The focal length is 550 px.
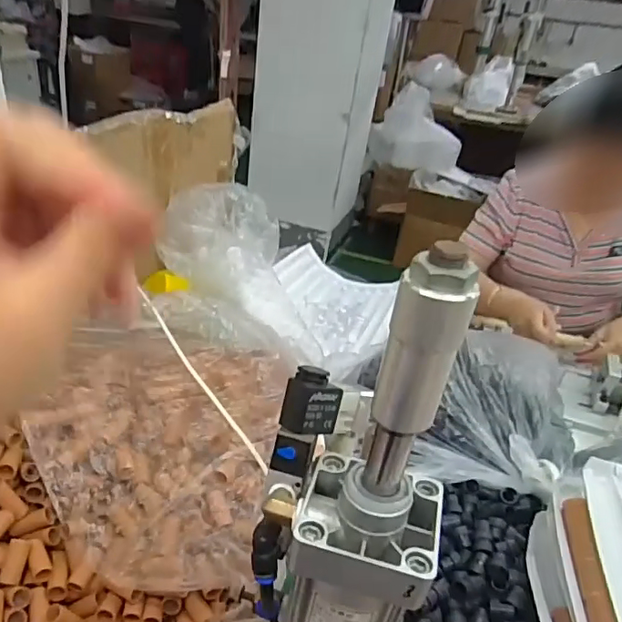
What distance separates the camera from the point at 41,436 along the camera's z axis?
24.04 inches

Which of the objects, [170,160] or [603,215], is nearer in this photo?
[170,160]

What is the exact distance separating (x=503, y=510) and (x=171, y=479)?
399mm

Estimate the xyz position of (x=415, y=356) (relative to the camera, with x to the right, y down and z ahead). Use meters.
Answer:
(0.043, 0.022, 0.238)

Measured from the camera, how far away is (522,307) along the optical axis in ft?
3.596

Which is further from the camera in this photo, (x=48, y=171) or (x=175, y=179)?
(x=175, y=179)

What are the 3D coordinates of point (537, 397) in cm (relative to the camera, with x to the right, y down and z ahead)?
(30.0, 12.3, 75.0)

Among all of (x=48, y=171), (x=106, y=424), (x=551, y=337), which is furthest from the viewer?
(x=551, y=337)

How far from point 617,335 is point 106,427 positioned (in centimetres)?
97.4

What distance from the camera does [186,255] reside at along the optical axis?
3.392ft

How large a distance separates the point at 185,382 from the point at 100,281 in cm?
53.1

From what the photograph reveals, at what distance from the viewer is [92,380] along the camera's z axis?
0.714m

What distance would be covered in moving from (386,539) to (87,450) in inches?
18.38

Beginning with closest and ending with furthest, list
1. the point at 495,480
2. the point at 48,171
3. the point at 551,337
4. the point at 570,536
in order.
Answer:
the point at 48,171 → the point at 570,536 → the point at 495,480 → the point at 551,337

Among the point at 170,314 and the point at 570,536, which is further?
the point at 170,314

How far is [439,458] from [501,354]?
0.581 ft

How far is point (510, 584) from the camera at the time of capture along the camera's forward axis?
0.560 meters

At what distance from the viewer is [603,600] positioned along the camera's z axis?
1.556ft

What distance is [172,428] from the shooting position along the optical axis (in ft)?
2.193

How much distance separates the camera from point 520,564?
0.578m

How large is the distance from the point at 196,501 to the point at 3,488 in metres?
0.215

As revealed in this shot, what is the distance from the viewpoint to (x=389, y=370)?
0.802 feet

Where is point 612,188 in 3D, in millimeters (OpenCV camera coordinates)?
(593, -224, 1210)
